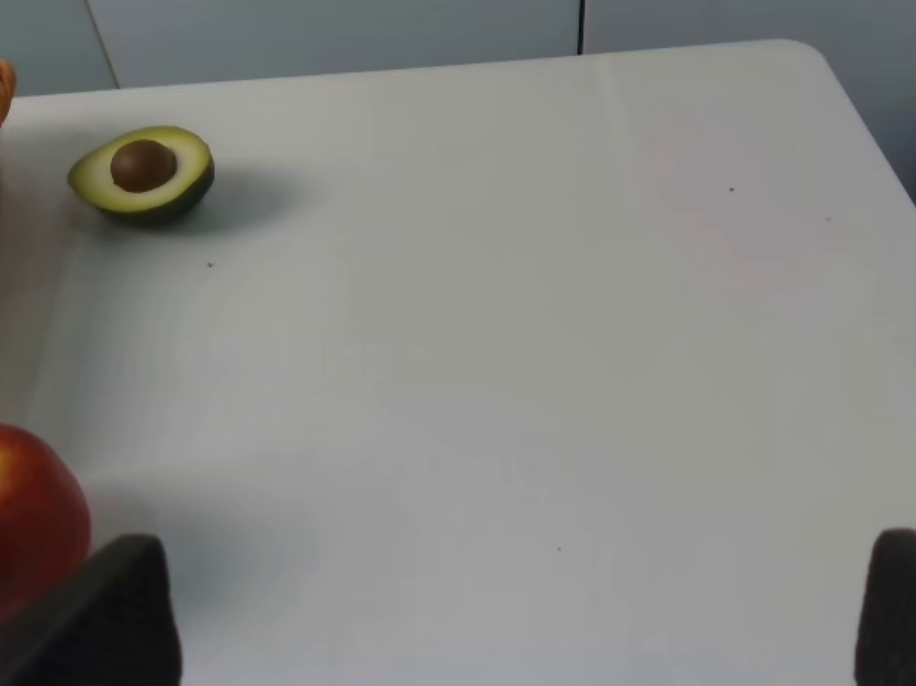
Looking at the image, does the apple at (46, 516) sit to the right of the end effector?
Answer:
nope
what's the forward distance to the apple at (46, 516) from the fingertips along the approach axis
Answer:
21.2cm
